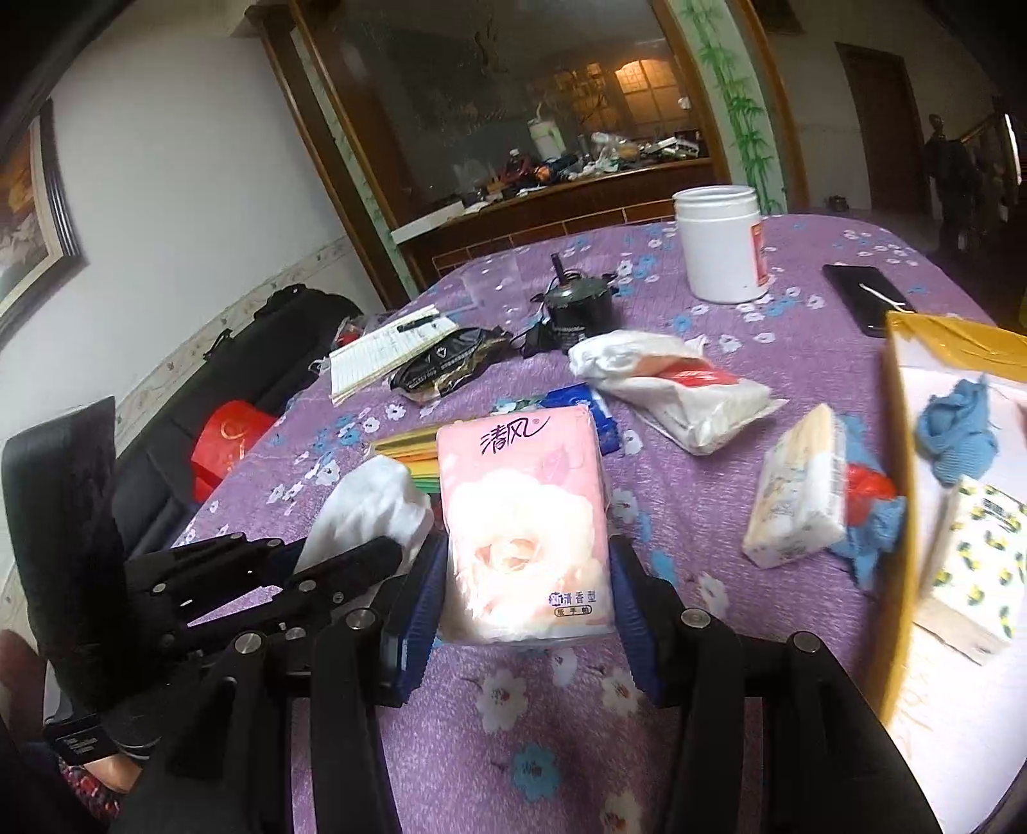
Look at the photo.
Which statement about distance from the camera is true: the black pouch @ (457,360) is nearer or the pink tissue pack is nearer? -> The pink tissue pack is nearer.
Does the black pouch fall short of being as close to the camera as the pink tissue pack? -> Yes.
